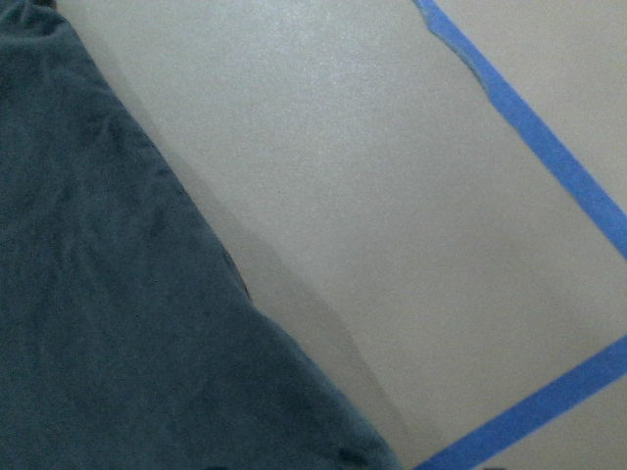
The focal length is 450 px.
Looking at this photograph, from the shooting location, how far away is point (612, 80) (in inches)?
6.67

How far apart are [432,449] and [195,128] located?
163 mm

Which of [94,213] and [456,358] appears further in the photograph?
[94,213]

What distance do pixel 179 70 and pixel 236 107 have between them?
3.7 cm

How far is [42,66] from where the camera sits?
0.219 m

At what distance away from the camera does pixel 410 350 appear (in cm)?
16.6

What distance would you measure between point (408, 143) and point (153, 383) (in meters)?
0.139

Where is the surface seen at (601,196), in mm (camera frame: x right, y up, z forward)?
(103, 13, 162)

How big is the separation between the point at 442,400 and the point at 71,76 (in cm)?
21.7

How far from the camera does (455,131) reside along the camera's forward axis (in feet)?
0.587

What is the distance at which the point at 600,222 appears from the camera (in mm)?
161

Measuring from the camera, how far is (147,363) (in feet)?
0.591

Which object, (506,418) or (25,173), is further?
(25,173)

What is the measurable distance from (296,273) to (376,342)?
4.1cm

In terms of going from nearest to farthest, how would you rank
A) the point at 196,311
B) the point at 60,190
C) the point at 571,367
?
the point at 571,367 < the point at 196,311 < the point at 60,190

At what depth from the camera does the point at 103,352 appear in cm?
18.5

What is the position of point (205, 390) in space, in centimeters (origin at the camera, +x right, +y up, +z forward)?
(-4.2, -6.0, 17.2)

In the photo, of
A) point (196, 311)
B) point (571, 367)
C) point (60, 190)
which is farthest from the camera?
point (60, 190)

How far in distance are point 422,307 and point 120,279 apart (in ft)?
0.406

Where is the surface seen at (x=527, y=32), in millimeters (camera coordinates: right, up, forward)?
(85, 80, 180)

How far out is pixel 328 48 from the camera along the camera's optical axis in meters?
0.199

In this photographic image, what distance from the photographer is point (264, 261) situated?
18.6cm

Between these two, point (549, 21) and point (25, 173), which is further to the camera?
point (25, 173)
